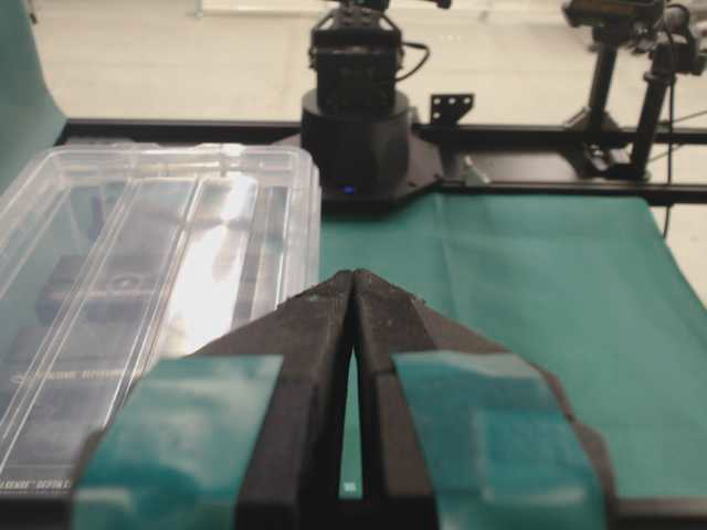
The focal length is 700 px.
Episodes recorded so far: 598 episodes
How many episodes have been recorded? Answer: 598 episodes have been recorded so far.
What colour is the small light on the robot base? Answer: Blue
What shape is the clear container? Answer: The clear container is rectangular with rounded corners.
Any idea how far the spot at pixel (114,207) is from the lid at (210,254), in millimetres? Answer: 83 millimeters.
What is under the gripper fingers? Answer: A cloth-like table covering
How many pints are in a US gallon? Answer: 8 pints
